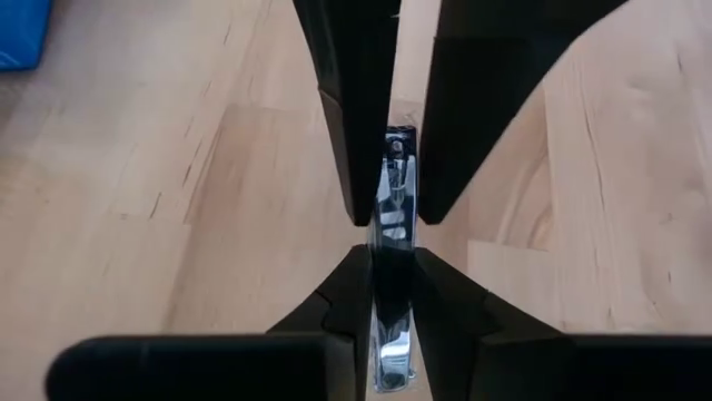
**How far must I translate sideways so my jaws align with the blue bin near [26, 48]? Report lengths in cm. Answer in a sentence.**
To be in line with the blue bin near [26, 48], the fingertips should slide 18.8cm left.

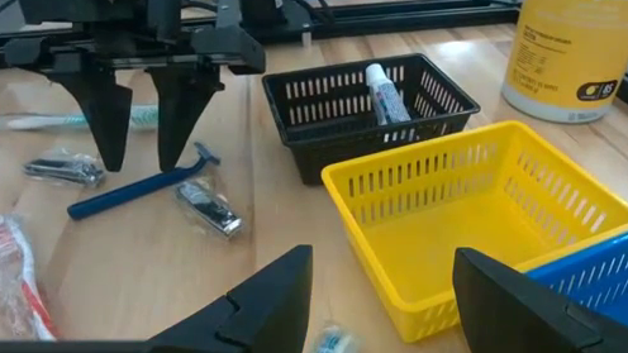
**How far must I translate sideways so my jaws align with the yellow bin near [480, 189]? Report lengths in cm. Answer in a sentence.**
To be in line with the yellow bin near [480, 189], the fingertips should slide 8.7cm right.

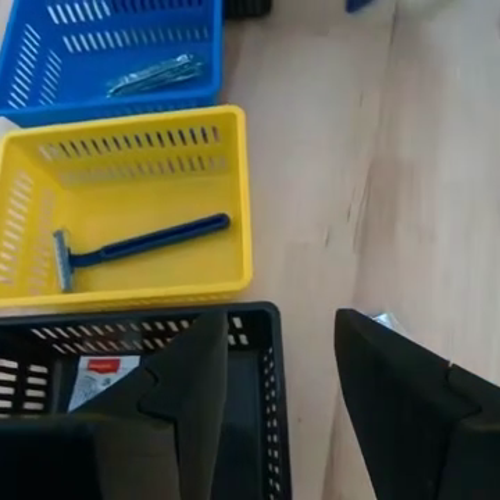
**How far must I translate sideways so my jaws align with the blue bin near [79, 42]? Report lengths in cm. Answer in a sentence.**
To be in line with the blue bin near [79, 42], the fingertips should slide 14.2cm left.

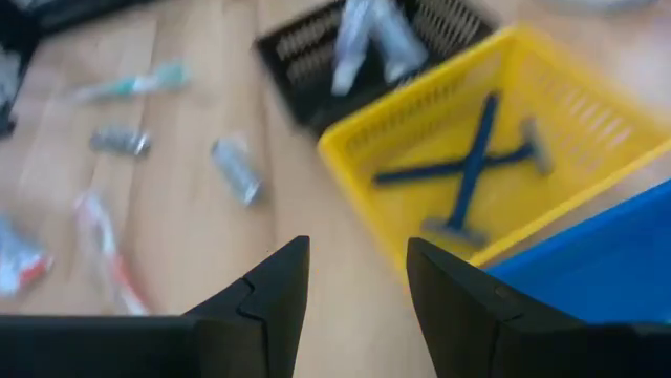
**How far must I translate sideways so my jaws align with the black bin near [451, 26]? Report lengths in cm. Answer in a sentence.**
To be in line with the black bin near [451, 26], the fingertips should slide 8.3cm right.

